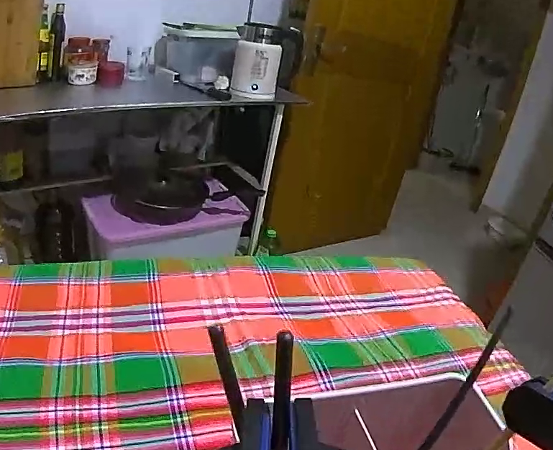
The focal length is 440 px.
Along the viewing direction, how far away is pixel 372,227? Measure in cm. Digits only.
226.0

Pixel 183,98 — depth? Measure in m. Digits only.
1.239

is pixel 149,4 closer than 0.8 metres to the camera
No.

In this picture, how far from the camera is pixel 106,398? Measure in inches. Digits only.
12.6

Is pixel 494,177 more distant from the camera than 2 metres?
Yes.

